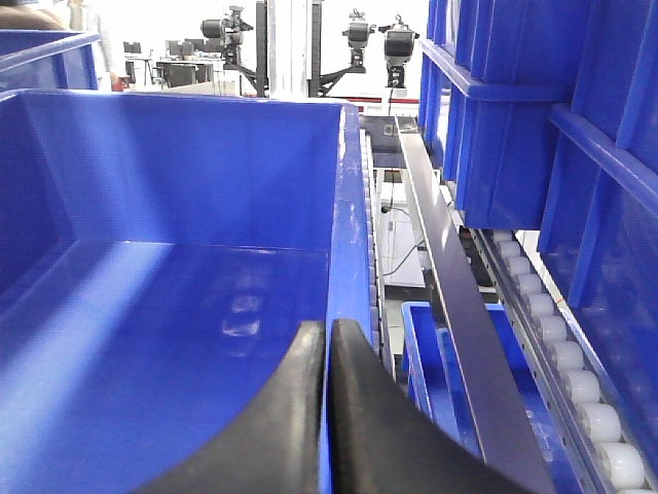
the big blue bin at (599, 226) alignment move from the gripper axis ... 0.24 m to the right, then 0.09 m down.
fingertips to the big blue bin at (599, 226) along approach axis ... 0.31 m.
